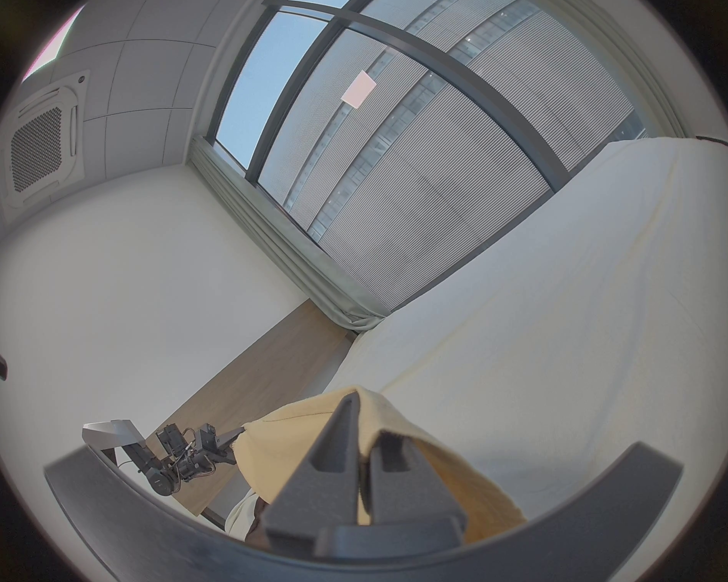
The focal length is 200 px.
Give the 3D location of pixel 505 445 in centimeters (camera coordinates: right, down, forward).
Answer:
(21.2, 23.1, 21.1)

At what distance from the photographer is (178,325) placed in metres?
0.852

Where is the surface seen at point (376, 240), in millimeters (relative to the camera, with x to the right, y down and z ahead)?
(79, -329, 1276)

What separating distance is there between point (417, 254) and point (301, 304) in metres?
0.859

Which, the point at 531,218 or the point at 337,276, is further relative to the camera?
the point at 337,276

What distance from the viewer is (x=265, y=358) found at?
1029 mm

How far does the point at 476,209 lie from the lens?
0.959 meters

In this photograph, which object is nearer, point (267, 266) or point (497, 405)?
point (497, 405)

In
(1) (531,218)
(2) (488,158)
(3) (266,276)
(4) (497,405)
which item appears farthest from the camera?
(3) (266,276)

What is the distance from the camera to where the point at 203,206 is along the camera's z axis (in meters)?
1.338

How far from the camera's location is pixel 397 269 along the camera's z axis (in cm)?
130.5

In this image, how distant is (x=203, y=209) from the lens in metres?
1.321

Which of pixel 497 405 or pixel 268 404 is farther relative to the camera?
pixel 268 404

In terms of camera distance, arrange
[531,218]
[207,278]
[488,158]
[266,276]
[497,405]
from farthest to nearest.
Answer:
[266,276]
[207,278]
[488,158]
[531,218]
[497,405]

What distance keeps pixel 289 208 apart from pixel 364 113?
2.844 feet

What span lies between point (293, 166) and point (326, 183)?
30.9 centimetres

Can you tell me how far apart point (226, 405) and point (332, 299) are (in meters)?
0.899

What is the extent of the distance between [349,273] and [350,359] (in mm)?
616

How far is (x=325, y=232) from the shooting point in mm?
1391

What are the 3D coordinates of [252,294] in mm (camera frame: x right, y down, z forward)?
(-754, 26, 1246)

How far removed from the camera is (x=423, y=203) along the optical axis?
1.063 metres

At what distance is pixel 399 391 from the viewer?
0.546 m

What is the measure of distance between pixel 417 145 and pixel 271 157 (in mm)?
1086
